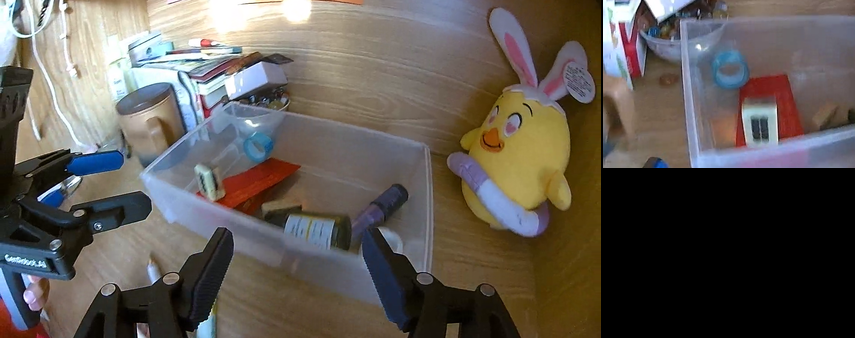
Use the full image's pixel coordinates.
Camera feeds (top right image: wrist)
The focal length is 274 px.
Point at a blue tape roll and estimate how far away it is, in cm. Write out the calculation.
Location: (730, 69)
Edge pixels: (728, 49), (732, 89)
Size in the image = √((732 − 728)² + (89 − 49)²) = 40 px
Physical size ≈ 4.2 cm
Distance from the camera = focal length × physical size / size in the image = 274 × 4.2 / 40 = 28.8 cm
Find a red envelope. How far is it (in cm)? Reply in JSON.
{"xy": [768, 89], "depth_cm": 28.6}
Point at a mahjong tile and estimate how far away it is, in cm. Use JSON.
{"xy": [759, 126], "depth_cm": 19.2}
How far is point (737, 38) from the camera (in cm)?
28.0
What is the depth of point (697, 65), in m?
0.286
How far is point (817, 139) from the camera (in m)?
0.162
